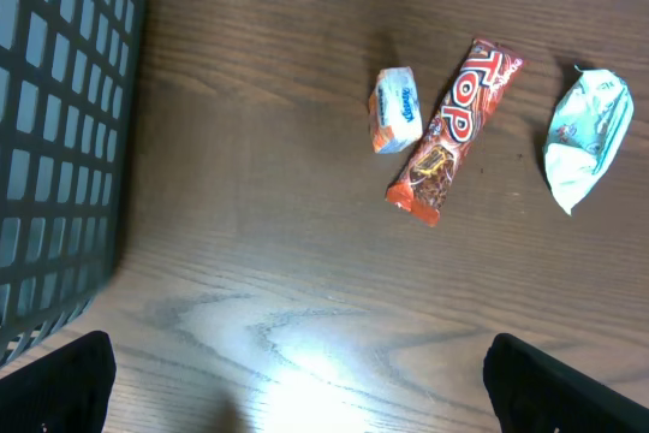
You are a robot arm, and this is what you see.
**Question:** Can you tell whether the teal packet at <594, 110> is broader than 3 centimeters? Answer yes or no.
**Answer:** yes

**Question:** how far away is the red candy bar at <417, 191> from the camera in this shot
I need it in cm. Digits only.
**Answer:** 34.0

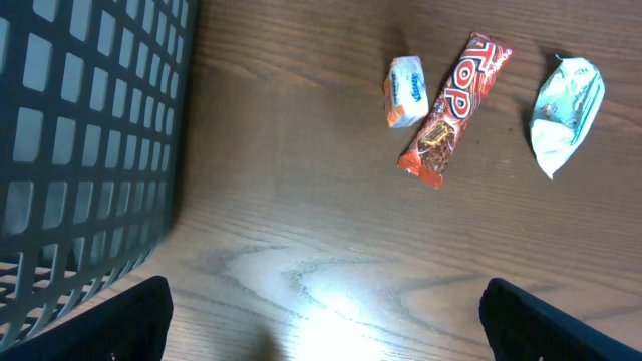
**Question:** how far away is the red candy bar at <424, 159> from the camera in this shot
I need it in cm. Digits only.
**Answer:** 34.0

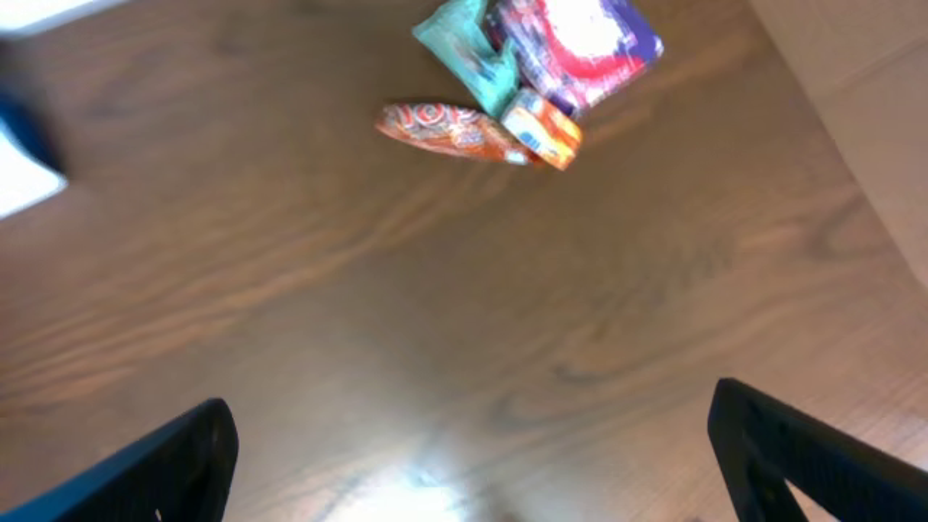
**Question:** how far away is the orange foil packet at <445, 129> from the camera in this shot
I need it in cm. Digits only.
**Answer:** 46.8

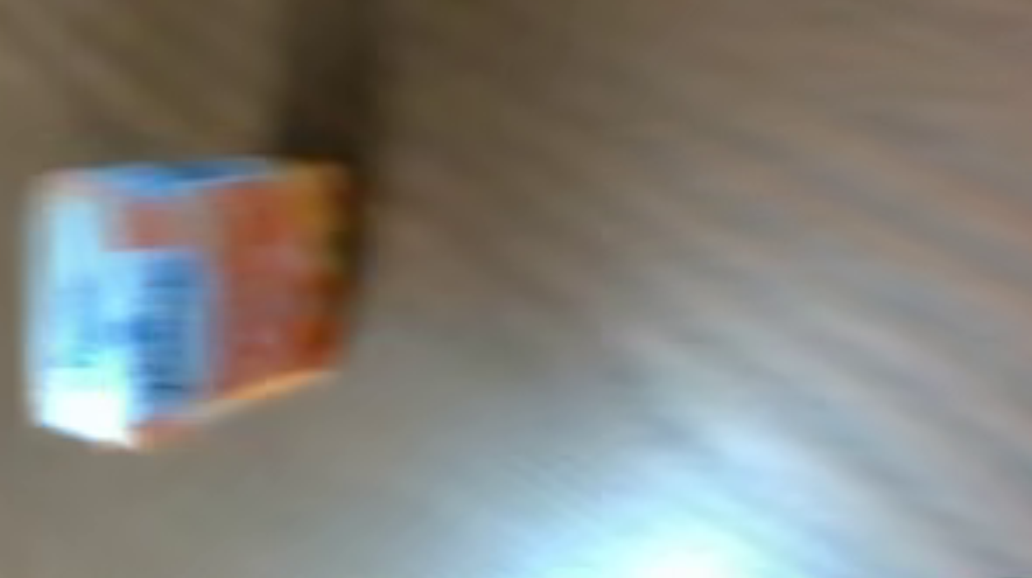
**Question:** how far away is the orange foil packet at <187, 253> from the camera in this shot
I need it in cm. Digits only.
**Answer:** 23.1

